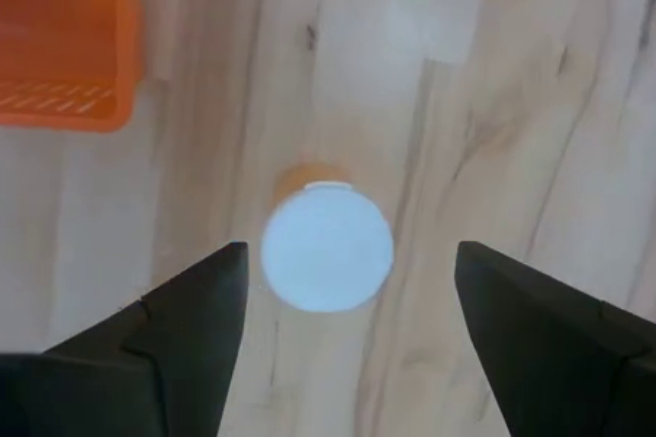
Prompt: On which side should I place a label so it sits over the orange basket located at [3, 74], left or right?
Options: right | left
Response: left

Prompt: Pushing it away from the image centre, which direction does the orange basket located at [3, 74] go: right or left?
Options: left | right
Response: left

